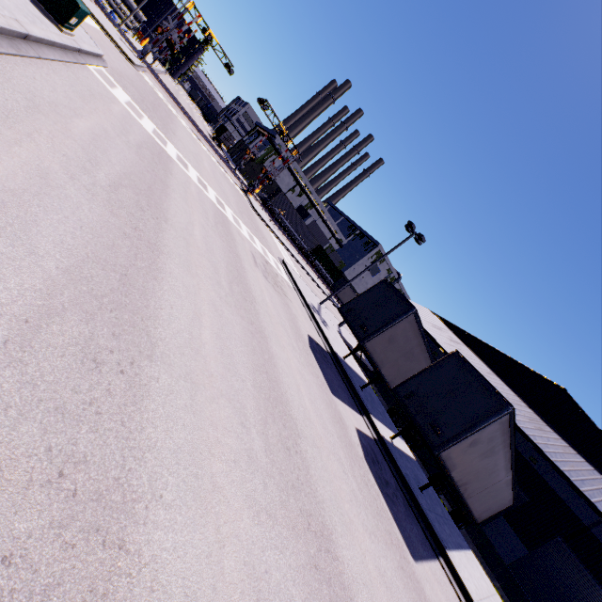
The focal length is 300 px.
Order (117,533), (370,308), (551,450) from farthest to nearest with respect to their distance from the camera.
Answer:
1. (551,450)
2. (370,308)
3. (117,533)

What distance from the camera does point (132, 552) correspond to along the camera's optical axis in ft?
7.98

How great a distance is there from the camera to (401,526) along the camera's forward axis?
8227mm

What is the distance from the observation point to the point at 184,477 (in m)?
3.32

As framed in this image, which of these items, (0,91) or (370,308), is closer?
(0,91)

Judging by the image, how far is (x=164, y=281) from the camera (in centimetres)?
577

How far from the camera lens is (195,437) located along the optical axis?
3.83 metres

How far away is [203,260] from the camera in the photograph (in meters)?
8.52

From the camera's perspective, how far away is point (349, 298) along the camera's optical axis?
166 feet

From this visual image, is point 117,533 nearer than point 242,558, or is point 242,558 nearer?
point 117,533

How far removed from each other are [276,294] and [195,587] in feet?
38.5

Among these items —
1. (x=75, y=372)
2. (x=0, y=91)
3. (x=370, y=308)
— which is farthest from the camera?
(x=370, y=308)

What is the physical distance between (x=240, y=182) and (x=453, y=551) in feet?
140

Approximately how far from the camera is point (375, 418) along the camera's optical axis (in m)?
13.9

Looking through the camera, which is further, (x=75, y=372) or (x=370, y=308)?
(x=370, y=308)

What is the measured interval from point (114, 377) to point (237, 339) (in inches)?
144

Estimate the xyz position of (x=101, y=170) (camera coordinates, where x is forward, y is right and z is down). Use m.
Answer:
(6.57, -4.36, -2.84)

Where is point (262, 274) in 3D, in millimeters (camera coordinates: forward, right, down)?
(14586, -1846, -1299)

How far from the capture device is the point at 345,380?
1466cm

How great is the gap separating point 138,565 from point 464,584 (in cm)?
1071

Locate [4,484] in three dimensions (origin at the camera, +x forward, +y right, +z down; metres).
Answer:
(2.05, -2.02, 1.25)

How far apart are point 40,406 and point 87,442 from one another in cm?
49

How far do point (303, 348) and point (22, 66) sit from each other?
10.7m
